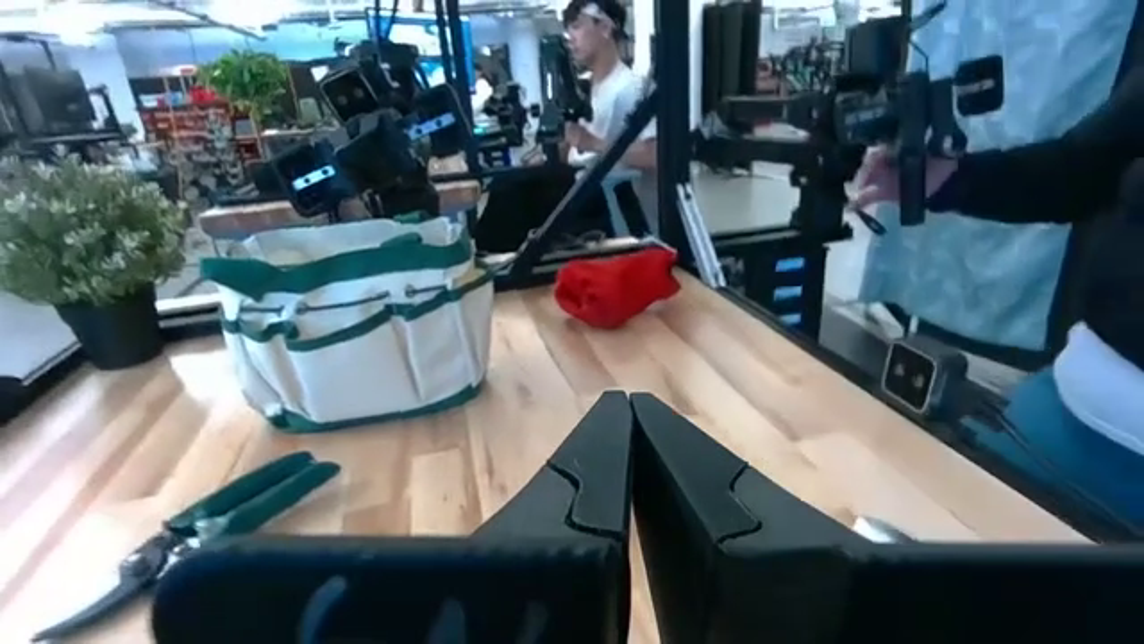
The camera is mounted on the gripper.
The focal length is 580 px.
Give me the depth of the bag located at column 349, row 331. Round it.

Approx. 43 centimetres

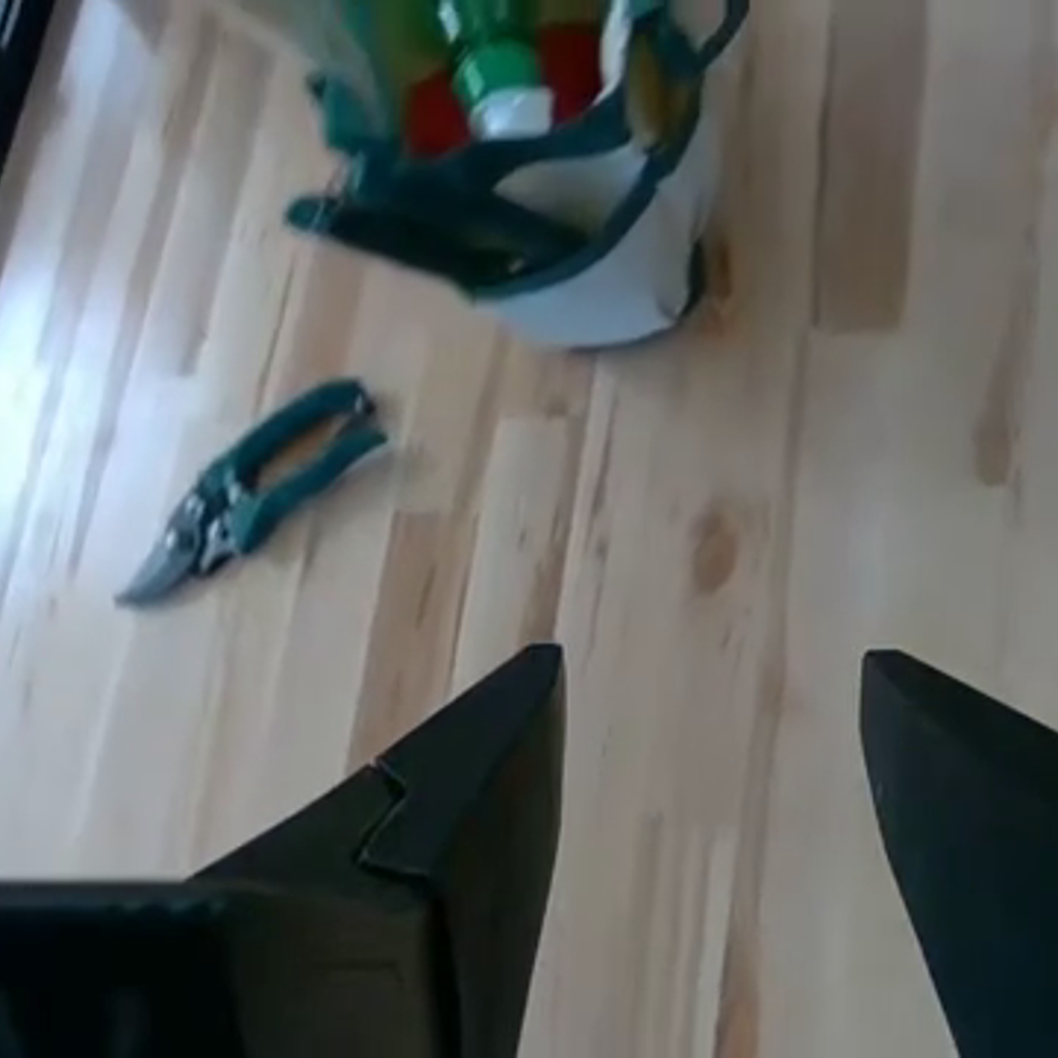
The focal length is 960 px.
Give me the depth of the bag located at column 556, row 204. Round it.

Approx. 32 centimetres

